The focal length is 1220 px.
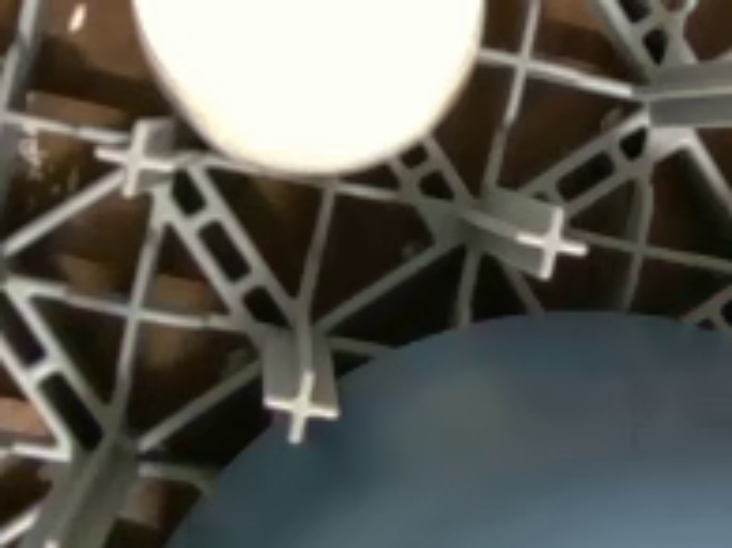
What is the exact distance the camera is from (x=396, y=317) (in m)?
0.301

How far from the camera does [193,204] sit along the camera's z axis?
29.7 cm

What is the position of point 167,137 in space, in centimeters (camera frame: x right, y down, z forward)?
(-4.5, -3.2, 28.5)

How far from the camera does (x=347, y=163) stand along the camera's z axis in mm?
208

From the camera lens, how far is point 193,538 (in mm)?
248

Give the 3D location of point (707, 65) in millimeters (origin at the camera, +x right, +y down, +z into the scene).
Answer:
(81, -49, 278)

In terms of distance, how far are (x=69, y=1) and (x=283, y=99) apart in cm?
11.9

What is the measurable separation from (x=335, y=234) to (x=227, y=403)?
4.9cm

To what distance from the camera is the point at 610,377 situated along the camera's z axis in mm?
236

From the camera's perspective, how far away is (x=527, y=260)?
0.790 feet

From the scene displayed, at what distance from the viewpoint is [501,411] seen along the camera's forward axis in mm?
231

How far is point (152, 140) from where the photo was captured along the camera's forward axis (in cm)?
28.2

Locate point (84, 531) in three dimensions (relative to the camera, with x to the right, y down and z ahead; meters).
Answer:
(-0.059, 0.055, 0.269)

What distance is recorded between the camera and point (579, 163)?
299 millimetres
